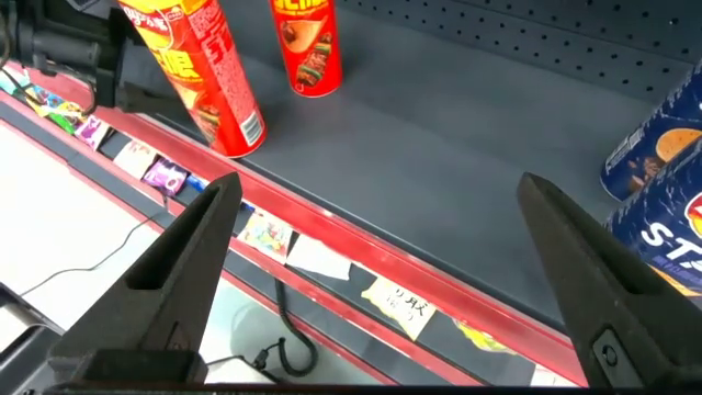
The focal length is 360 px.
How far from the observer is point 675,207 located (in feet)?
0.597

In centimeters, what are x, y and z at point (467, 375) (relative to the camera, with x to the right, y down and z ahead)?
(21.3, 31.2, 64.6)

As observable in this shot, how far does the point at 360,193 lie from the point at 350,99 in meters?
0.133

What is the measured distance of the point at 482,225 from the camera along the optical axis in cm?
33.6

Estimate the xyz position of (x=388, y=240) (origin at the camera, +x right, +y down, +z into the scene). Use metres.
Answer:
(0.038, 0.038, 0.339)

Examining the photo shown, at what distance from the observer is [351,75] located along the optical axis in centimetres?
45.2

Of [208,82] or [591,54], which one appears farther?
[591,54]

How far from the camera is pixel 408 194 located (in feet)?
1.177

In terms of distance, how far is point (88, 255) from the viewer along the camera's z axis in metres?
1.370

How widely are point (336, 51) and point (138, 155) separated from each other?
0.745 m

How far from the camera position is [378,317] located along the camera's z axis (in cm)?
70.3

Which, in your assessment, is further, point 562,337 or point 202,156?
point 202,156

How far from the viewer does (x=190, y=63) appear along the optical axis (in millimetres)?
278

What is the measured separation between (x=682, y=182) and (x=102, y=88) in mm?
469

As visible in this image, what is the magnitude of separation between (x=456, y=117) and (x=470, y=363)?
46.7 centimetres

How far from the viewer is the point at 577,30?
390mm

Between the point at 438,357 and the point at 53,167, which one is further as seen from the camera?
the point at 53,167

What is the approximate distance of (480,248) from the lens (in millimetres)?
325

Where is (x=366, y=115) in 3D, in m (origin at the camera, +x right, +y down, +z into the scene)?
(0.021, -0.097, 0.416)

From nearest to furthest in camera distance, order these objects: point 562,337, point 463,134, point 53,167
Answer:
point 562,337 → point 463,134 → point 53,167

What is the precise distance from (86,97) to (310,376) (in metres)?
0.957

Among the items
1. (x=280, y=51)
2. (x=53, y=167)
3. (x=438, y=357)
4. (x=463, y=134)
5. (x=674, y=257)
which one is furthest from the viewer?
(x=53, y=167)

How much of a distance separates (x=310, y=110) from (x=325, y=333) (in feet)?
2.702
